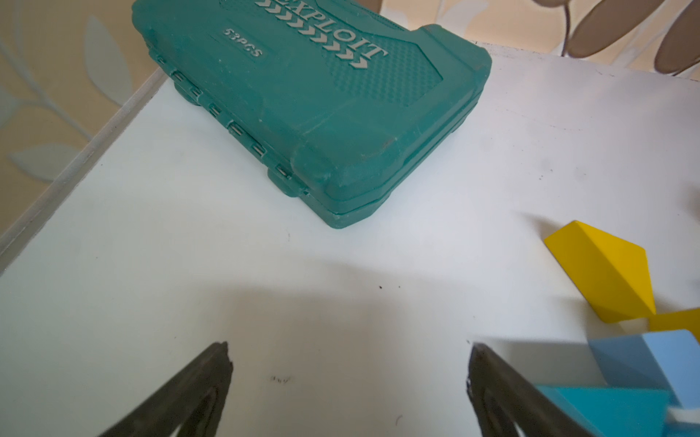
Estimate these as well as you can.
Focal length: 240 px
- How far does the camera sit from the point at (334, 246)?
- Looks like 16.3 centimetres.
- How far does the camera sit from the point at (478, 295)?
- Looks like 15.6 centimetres.
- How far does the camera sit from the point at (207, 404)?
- Looks like 8.2 centimetres.
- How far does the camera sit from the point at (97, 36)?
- Looks like 22.9 centimetres.
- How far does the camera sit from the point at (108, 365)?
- Looks like 12.1 centimetres.
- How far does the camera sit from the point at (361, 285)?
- Looks like 15.3 centimetres.
